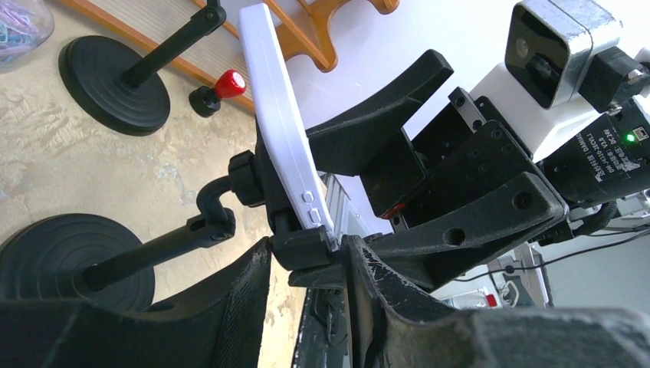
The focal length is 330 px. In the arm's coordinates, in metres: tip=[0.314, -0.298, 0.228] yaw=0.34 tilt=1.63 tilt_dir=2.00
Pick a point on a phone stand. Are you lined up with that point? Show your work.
Phone stand: pixel (153, 249)
Going straight down, the gripper lands at: (54, 355)
Offset right in the image ~ -0.013 m, ignoring height (the point only appears right of the landing spot because of the viewpoint)
Offset up in the image ~ 0.041 m
Image right, in the arm's axes = (cos(yaw), sin(yaw)) = (cos(0.34), sin(0.34)) = (0.943, 0.333)
Image up, in the arm's axes = (-sin(yaw), cos(yaw)) = (-0.333, 0.943)
Move = offset right * image right + offset up * image up = -0.013 * (0.943, 0.333) + 0.041 * (-0.333, 0.943) = (-0.026, 0.034) m
New position = tip + move = (0.314, -0.298) + (-0.026, 0.034) = (0.288, -0.264) m
Distance to move = sqrt((-0.026)**2 + 0.034**2) = 0.043 m
Lined up (within 0.02 m)? 0.043 >= 0.02, so no
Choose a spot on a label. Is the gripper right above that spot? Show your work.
Label: pixel (605, 146)
Going straight down, the gripper lands at: (54, 355)
Offset right in the image ~ 0.083 m
Offset up in the image ~ 0.061 m
Image right, in the arm's axes = (cos(yaw), sin(yaw)) = (cos(0.34), sin(0.34)) = (0.943, 0.333)
Image up, in the arm's axes = (-sin(yaw), cos(yaw)) = (-0.333, 0.943)
Move = offset right * image right + offset up * image up = 0.083 * (0.943, 0.333) + 0.061 * (-0.333, 0.943) = (0.058, 0.085) m
New position = tip + move = (0.314, -0.298) + (0.058, 0.085) = (0.372, -0.213) m
Distance to move = sqrt(0.058**2 + 0.085**2) = 0.103 m
Lined up (within 0.02 m)? 0.103 >= 0.02, so no
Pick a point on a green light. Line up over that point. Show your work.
Green light: pixel (630, 138)
Going straight down, the gripper lands at: (54, 355)
Offset right in the image ~ 0.081 m
Offset up in the image ~ 0.057 m
Image right, in the arm's axes = (cos(yaw), sin(yaw)) = (cos(0.34), sin(0.34)) = (0.943, 0.333)
Image up, in the arm's axes = (-sin(yaw), cos(yaw)) = (-0.333, 0.943)
Move = offset right * image right + offset up * image up = 0.081 * (0.943, 0.333) + 0.057 * (-0.333, 0.943) = (0.057, 0.081) m
New position = tip + move = (0.314, -0.298) + (0.057, 0.081) = (0.371, -0.217) m
Distance to move = sqrt(0.057**2 + 0.081**2) = 0.099 m
Lined up already (within 0.02 m)? 0.099 >= 0.02, so no
